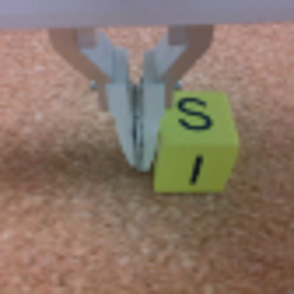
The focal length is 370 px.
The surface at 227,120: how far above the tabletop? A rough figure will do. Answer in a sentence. The surface at 227,120 is 0.03m above the tabletop.
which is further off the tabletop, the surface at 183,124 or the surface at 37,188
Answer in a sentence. The one that's higher is the surface at 183,124.
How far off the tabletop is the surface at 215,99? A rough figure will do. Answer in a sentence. The surface at 215,99 is 0.03m above the tabletop.
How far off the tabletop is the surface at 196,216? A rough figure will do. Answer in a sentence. Measured up from the tabletop, the surface at 196,216 is at 0.00m.
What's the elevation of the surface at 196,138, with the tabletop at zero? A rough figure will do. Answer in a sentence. The surface at 196,138 is 0.03m above the tabletop.
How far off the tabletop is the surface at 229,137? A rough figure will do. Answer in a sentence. The surface at 229,137 is 0.03m above the tabletop.
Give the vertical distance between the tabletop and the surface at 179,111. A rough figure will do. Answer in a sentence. Relative to the tabletop, the height of the surface at 179,111 is 0.03m.
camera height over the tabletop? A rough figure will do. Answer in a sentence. The camera is 0.15m above the tabletop.
